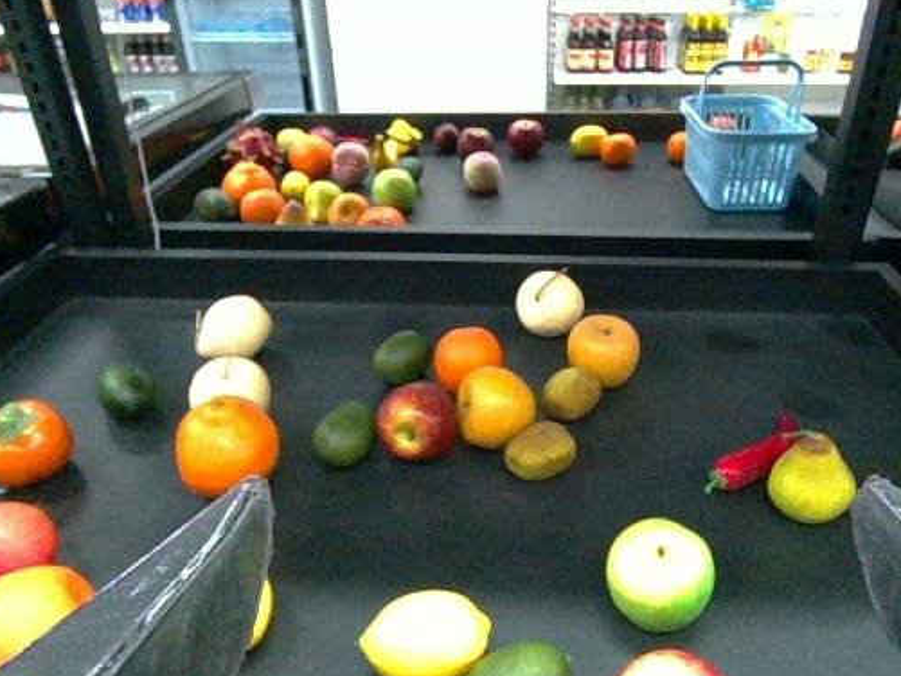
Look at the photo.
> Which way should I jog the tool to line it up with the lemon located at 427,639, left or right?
left
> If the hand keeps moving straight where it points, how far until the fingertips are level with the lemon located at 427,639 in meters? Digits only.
0.26
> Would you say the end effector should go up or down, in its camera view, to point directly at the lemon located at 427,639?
down
